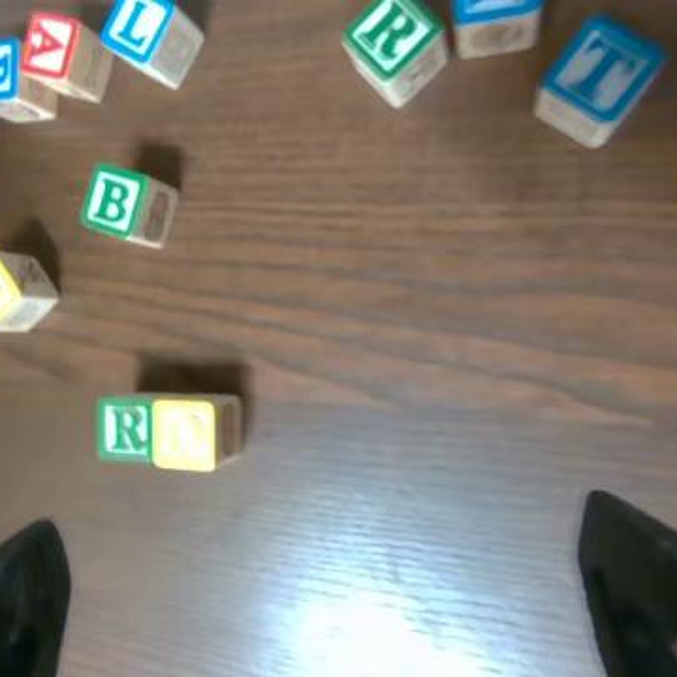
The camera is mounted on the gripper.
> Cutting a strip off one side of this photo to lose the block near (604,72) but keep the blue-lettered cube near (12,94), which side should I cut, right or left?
Right
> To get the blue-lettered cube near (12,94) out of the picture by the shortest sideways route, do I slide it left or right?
Left
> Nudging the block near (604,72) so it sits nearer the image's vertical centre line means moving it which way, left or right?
Left
